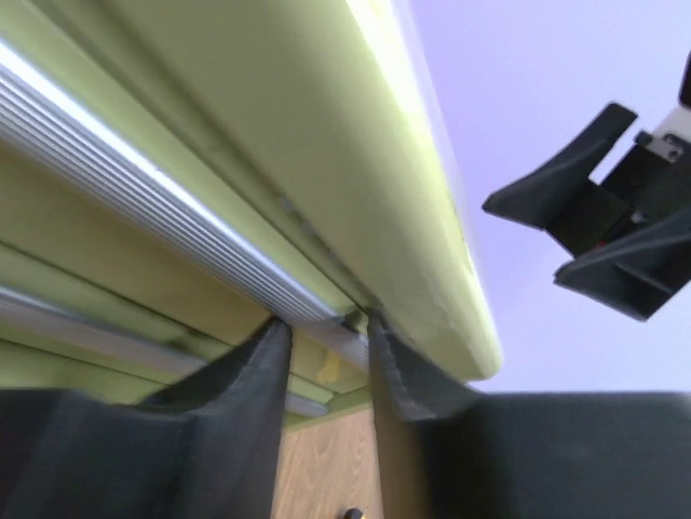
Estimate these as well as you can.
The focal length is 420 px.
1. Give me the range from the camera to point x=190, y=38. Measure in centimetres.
Its depth is about 6.3 cm.
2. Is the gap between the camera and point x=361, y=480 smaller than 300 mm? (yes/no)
no
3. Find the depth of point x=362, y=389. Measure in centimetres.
I'd say 22.4 cm.
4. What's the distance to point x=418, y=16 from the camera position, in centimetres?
63.3 cm or so.
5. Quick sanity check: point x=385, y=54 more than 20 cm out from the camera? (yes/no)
no
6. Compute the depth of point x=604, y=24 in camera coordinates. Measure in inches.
About 23.3 in.
